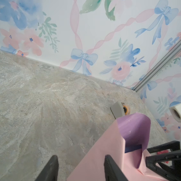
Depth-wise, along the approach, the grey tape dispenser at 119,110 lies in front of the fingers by 31.3 cm.
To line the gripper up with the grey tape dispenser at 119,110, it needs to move 15.2 cm to the right.
